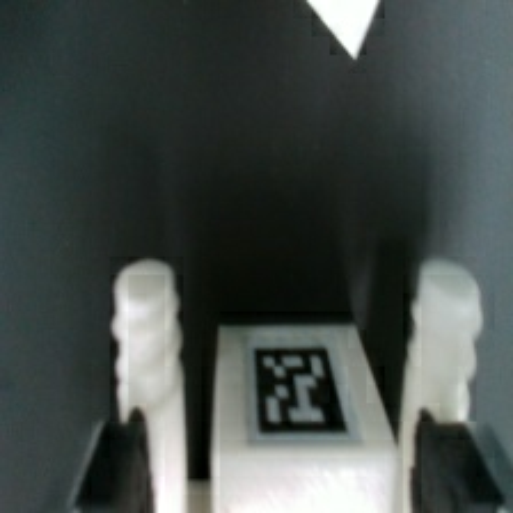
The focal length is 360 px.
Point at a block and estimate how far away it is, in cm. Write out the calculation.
Position in the image: (301, 424)
Edge pixels: (214, 419), (385, 419)
Apparent size = 385 − 214 = 171 px
Physical size ≈ 3.3 cm
Depth = focal length × physical size ÷ apparent size = 360 × 3.3 ÷ 171 = 6.9 cm
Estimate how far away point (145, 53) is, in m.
0.088
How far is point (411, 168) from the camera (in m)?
0.098
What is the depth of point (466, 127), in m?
0.097
